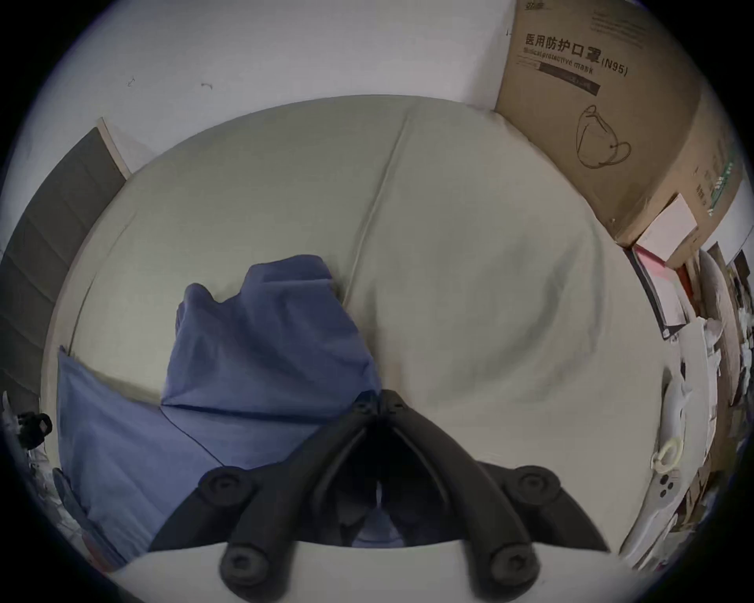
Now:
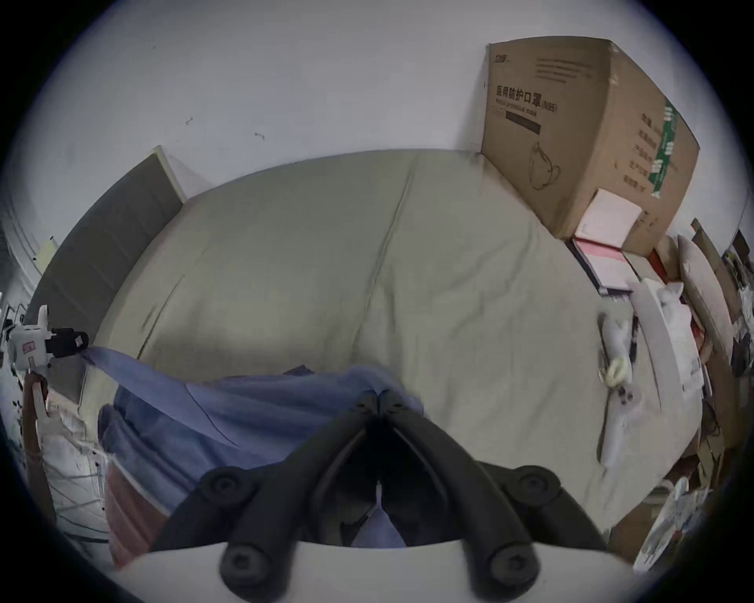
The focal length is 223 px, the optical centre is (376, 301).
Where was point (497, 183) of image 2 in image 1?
[529, 148]
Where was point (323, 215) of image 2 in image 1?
[256, 178]
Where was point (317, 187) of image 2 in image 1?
[263, 139]
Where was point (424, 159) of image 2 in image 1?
[424, 107]
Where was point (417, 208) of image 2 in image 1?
[422, 166]
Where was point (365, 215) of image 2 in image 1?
[327, 174]
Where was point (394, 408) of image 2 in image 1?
on the gripper
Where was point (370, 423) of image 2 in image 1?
on the gripper
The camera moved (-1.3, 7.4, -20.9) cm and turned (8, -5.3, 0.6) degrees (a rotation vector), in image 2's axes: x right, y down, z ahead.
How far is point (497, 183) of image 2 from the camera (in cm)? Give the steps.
In image 1: (529, 148)
Lens distortion: too large to triangulate
Estimated depth ≈ 53.8 cm
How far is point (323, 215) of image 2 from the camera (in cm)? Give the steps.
In image 1: (256, 178)
Lens distortion: too large to triangulate
Estimated depth ≈ 47.5 cm
